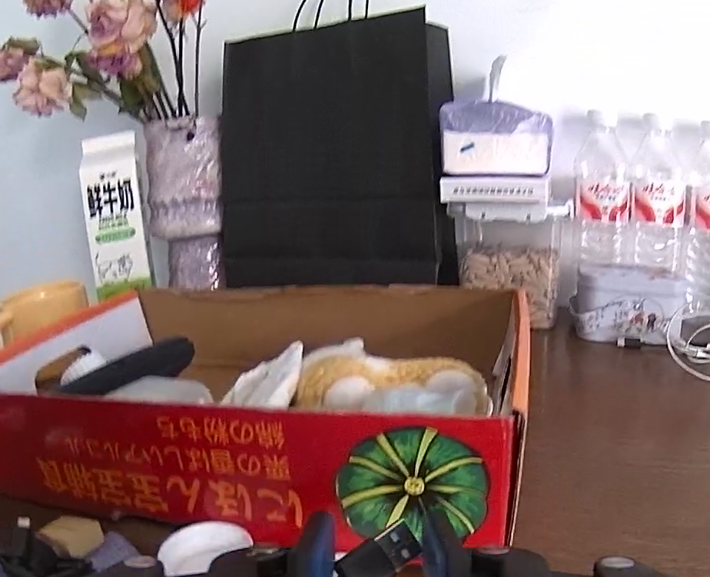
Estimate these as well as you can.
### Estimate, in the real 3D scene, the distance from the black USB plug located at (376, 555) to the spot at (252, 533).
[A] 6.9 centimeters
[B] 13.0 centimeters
B

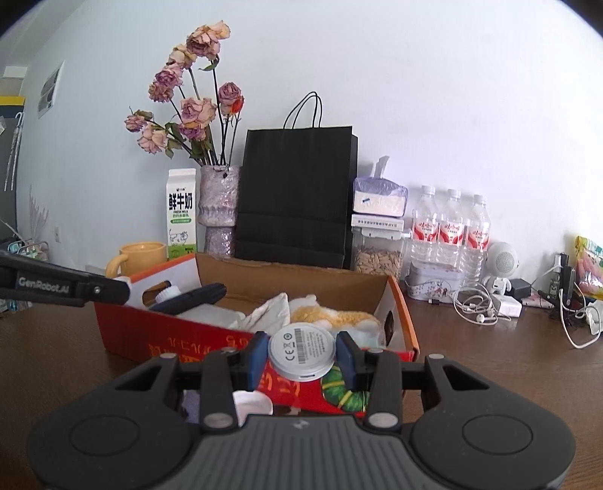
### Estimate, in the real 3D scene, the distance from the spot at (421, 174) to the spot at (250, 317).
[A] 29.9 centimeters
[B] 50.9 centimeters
B

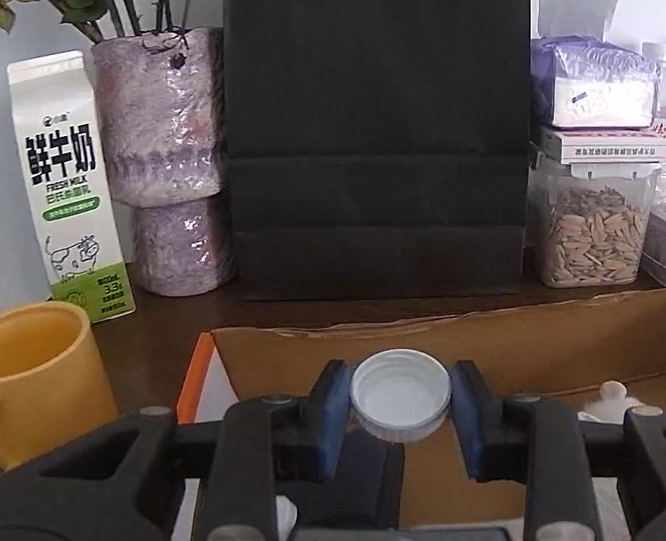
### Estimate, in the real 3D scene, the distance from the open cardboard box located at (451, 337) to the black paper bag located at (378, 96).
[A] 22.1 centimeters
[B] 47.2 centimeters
A

